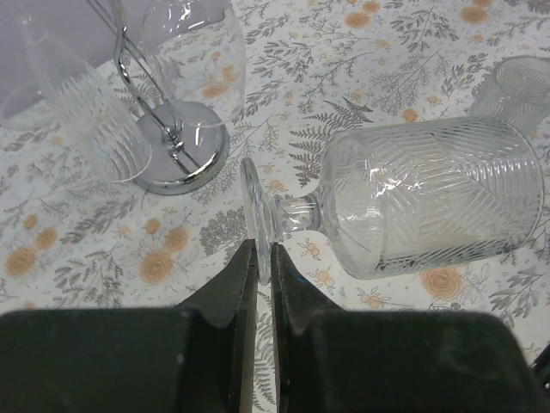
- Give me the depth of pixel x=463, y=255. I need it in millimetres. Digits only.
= 135
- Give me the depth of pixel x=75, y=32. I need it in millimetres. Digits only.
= 525
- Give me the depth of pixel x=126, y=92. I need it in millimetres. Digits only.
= 532
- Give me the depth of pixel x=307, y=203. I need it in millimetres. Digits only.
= 148
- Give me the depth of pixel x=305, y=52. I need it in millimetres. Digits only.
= 530
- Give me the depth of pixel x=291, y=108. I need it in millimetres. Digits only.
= 485
